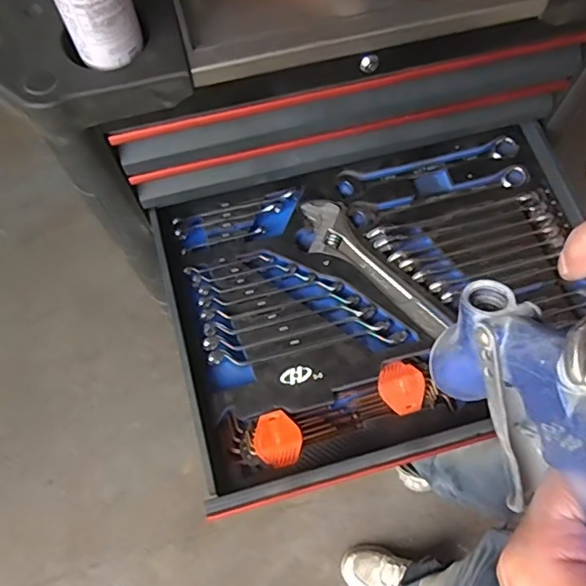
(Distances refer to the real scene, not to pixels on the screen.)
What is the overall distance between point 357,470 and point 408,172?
42.8cm

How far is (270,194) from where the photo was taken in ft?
2.522

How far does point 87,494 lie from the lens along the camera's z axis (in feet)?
4.349

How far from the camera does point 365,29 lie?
543 millimetres

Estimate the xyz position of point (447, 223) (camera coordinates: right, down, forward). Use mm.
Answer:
(217, -97, 758)

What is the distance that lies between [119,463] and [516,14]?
49.50 inches

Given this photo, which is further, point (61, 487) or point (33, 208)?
point (33, 208)

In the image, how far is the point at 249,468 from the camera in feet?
2.137

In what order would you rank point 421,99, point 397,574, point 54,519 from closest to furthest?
point 421,99 → point 397,574 → point 54,519

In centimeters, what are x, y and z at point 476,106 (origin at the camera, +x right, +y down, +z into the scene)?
(23.6, -24.0, 69.5)

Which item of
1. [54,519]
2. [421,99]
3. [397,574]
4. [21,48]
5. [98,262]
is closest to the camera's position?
[21,48]

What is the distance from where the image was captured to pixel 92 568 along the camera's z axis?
1.266m

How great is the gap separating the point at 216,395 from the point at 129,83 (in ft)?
1.220

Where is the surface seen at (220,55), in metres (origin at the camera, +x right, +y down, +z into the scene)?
(-0.071, -0.233, 0.527)

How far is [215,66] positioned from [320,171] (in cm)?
26.6

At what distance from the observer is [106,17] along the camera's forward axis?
476 mm

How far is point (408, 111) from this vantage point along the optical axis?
0.662 m

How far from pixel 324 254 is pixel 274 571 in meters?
0.865

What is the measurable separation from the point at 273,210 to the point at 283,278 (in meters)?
0.104

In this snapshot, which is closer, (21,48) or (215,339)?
(21,48)

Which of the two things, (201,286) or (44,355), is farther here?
(44,355)

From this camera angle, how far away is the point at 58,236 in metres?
1.466

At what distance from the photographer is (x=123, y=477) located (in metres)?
1.339
